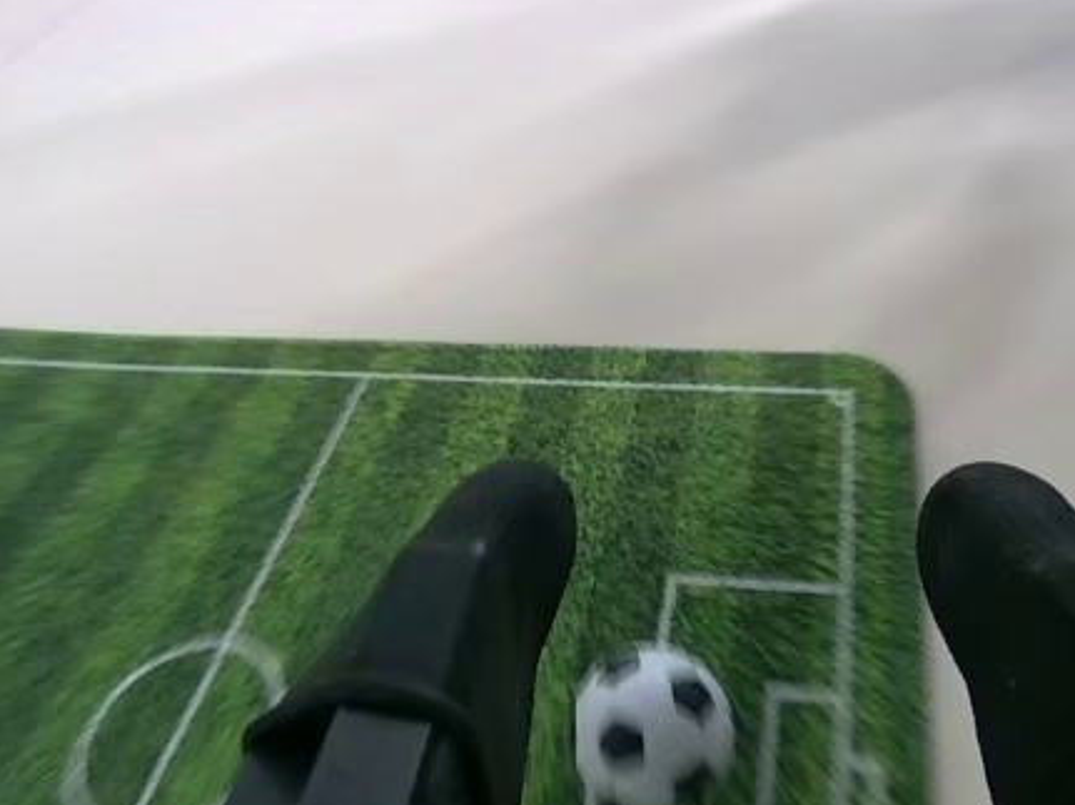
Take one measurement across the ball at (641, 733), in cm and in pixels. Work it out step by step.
Physical size ≈ 2.2 cm
Endpoints: (574, 733), (732, 733)
Size in the image = 732 - 574 = 158 px
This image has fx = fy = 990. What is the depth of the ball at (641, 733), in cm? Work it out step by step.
Depth = focal length · physical size / size in the image = 990 · 2.2 / 158 = 13.8 cm
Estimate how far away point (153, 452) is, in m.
0.22
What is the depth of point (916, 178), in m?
0.26
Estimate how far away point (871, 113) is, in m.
0.29
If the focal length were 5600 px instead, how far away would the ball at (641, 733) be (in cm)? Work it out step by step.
Depth = focal length · physical size / size in the image = 5600 · 2.2 / 158 = 78.0 cm
